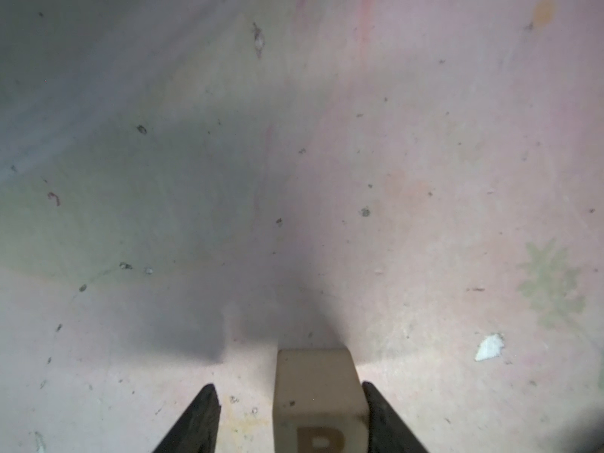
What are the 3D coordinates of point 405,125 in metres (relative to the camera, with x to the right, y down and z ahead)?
(0.032, -0.029, 0.084)

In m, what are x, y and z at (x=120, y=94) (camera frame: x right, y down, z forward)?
(-0.058, -0.039, 0.081)

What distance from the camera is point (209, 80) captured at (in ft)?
0.264

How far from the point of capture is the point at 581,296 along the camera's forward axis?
9.6cm

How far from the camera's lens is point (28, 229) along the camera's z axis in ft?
0.289

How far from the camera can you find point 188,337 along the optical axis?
9.7 centimetres

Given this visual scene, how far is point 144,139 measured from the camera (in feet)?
0.274

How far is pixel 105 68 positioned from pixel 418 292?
0.126 metres

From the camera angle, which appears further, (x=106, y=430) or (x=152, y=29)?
(x=106, y=430)

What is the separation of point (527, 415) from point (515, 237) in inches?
2.89

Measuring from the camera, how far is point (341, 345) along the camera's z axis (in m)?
0.098

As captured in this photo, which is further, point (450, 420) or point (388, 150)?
point (450, 420)

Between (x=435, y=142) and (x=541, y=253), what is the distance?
0.053m

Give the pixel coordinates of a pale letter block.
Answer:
(315,376)

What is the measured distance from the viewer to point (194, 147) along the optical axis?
3.31 inches

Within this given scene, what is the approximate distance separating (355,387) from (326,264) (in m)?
0.039

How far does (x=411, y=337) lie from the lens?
0.098 m
